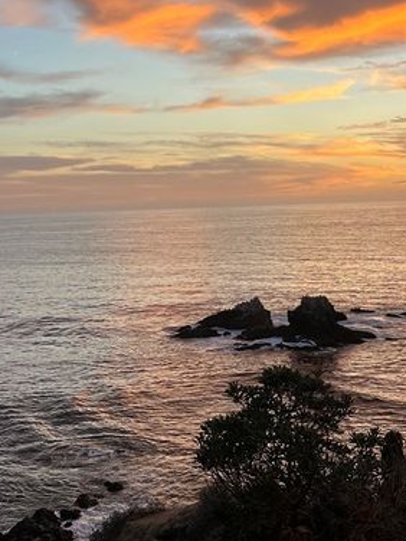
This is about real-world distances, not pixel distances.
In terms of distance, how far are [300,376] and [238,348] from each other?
44.0m

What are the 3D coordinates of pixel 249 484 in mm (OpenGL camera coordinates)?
(1129, -5141, -16102)

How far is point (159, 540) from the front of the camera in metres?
21.7

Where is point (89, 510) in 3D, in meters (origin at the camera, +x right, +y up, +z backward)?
(-5.19, -11.05, -31.09)

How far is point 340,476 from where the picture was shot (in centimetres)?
1548

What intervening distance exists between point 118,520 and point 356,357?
111 ft

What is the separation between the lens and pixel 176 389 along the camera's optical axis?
5004cm

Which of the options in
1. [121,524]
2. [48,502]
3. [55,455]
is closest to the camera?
[121,524]

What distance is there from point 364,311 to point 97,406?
38.6 metres

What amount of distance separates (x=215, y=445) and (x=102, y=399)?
34.1 metres

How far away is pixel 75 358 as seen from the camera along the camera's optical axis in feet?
203

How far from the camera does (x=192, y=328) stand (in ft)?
230

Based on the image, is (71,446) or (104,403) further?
(104,403)

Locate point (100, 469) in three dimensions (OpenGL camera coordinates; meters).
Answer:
(-5.46, -10.62, -35.85)

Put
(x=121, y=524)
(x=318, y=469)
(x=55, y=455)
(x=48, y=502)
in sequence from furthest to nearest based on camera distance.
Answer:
(x=55, y=455), (x=48, y=502), (x=121, y=524), (x=318, y=469)

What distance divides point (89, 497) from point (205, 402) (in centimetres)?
1548

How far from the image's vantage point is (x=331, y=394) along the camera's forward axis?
1771 centimetres

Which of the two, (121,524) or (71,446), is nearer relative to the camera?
(121,524)

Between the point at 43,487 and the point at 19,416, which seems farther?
the point at 19,416

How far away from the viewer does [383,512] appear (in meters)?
15.0

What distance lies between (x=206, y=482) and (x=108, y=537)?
7234 mm

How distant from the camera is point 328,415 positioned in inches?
651

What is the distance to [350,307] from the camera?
79563 mm
